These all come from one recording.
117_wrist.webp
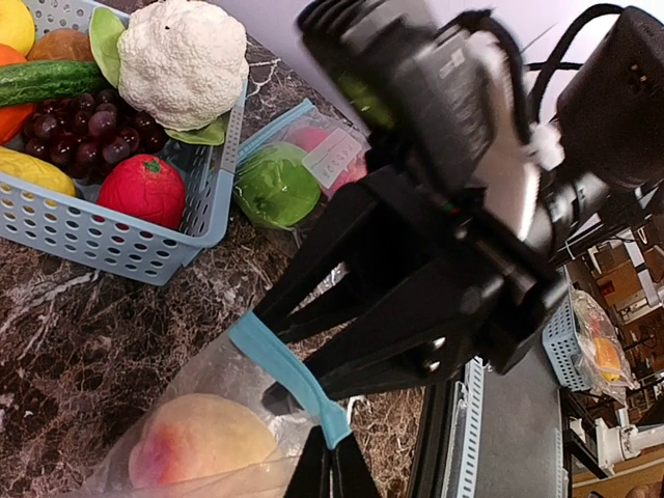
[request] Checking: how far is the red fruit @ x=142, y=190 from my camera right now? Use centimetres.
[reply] 19.7
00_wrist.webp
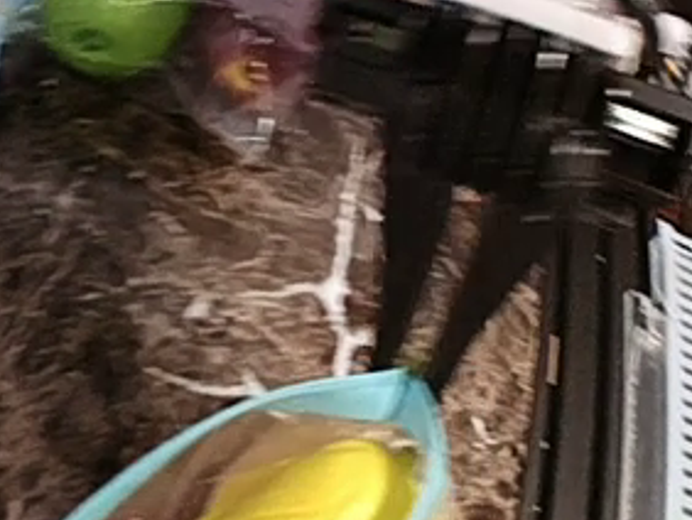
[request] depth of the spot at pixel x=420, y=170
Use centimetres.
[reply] 19.1
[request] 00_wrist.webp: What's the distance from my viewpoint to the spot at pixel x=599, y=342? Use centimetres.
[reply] 44.9
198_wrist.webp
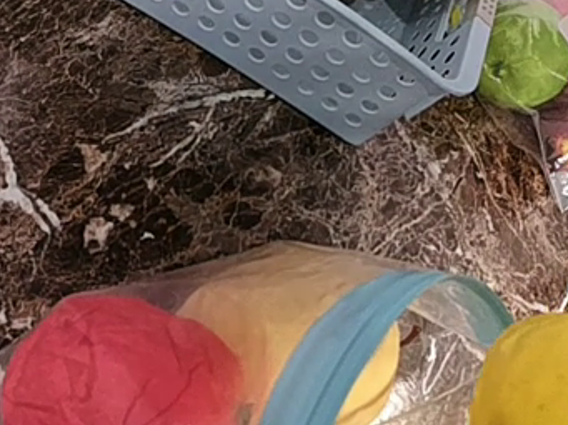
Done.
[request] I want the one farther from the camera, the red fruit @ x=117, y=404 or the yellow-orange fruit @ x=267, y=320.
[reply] yellow-orange fruit
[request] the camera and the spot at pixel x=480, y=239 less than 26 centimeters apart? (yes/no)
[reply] No
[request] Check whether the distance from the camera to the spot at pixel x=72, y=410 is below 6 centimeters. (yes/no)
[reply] No
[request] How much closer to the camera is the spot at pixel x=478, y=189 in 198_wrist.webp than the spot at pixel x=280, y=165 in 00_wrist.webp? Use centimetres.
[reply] 8.2
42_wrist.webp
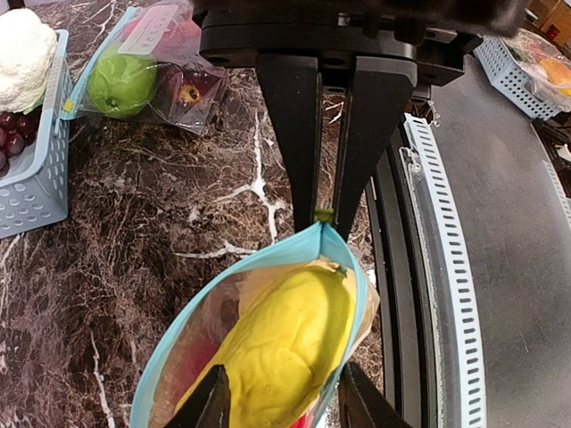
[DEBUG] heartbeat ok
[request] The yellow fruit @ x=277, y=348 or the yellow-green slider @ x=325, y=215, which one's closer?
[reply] yellow fruit
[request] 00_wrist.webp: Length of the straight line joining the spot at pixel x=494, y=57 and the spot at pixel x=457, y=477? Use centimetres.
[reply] 23.7
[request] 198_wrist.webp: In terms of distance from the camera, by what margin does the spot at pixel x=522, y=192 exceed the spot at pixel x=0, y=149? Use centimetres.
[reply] 14.1
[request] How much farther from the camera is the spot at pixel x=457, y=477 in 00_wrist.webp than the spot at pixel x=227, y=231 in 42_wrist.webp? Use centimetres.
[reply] 10.9
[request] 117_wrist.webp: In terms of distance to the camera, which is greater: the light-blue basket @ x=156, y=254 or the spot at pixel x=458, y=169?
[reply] light-blue basket @ x=156, y=254
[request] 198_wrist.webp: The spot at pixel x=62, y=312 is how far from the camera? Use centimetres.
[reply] 14.8
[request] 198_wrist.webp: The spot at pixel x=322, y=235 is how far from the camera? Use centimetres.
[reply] 28.9
